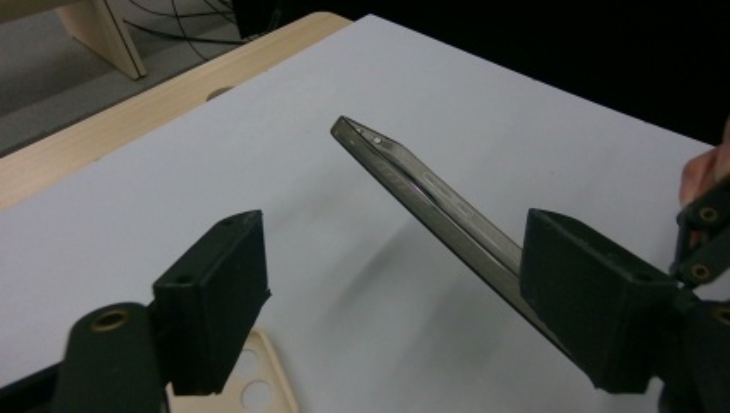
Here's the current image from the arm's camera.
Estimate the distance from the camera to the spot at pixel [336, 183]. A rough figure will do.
33 centimeters.
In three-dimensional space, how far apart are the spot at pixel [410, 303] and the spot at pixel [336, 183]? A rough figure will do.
13 centimeters.
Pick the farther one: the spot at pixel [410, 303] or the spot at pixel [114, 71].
The spot at pixel [114, 71].
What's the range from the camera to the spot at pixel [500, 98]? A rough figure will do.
42 centimeters.
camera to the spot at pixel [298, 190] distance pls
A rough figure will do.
33 centimeters.
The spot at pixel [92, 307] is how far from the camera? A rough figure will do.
25 centimeters.
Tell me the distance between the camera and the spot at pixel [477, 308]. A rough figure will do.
26 centimeters.
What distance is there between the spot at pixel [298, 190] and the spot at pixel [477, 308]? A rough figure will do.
17 centimeters.
